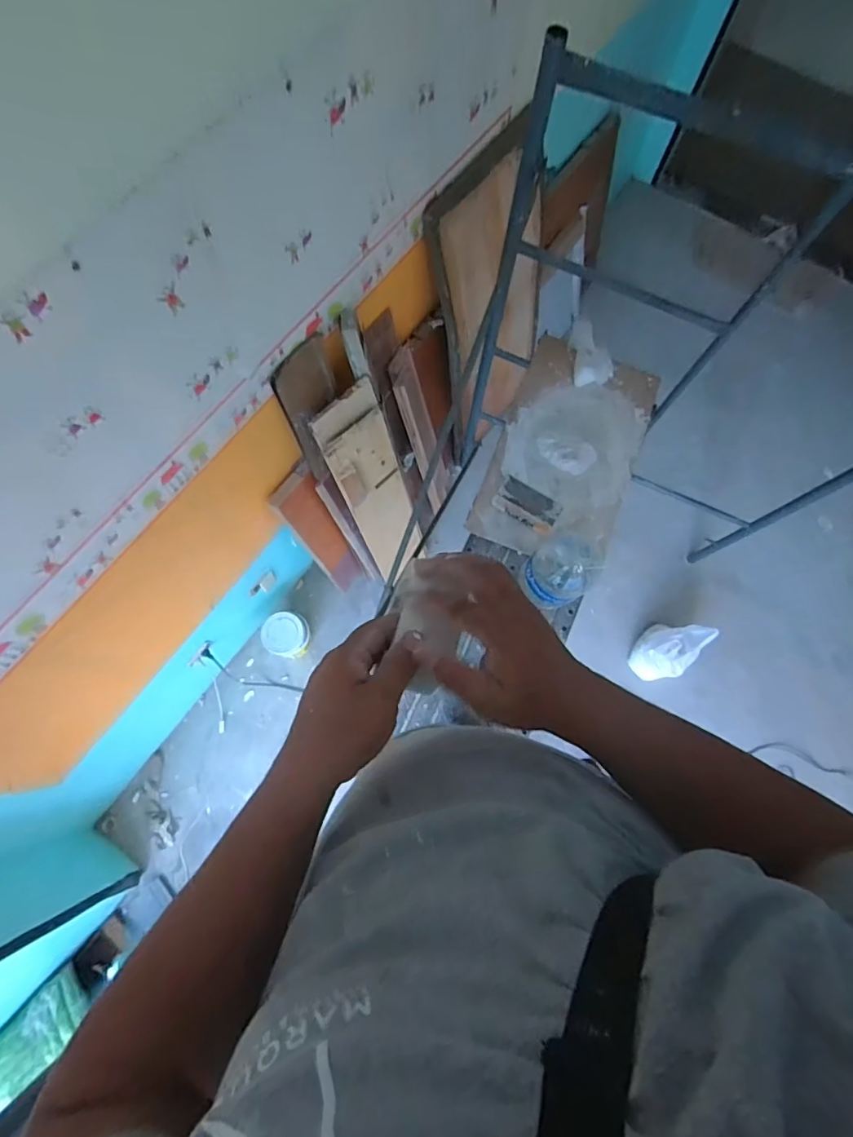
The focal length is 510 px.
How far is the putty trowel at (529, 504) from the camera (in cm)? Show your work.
Edge pixels: (497, 489), (555, 522)
Real size ≈ 20.0 cm
Size in the image = √((555 - 497)² + (522 - 489)²) = 67 px
Depth = focal length · real size / size in the image = 510 · 20.0 / 67 = 152.2 cm
